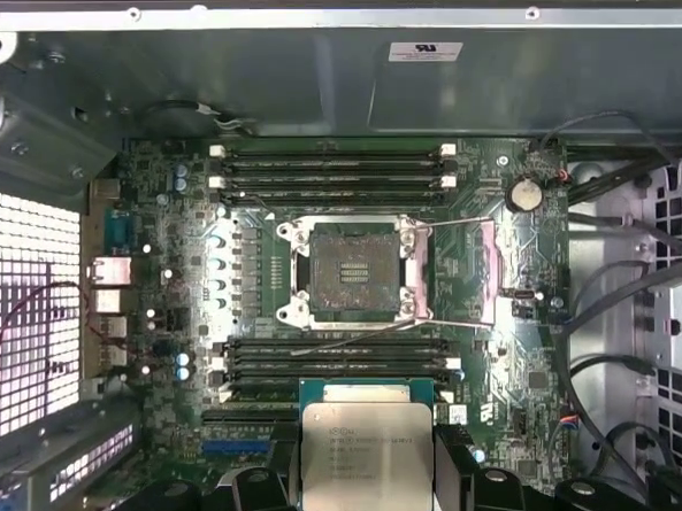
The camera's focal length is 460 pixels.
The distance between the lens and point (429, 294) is thirty centimetres.
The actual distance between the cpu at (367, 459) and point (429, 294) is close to seventeen centimetres.
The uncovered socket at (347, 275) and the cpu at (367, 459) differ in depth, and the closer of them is the cpu.
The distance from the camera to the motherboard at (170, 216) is thirty-one centimetres.
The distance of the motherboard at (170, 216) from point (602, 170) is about thirty centimetres.
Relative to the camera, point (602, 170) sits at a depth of thirty-two centimetres.
